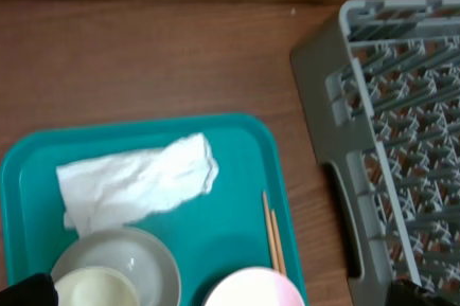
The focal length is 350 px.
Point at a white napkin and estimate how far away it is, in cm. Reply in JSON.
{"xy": [121, 186], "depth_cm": 36.6}
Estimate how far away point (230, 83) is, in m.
0.441
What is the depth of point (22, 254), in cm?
33.6
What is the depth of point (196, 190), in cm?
38.8
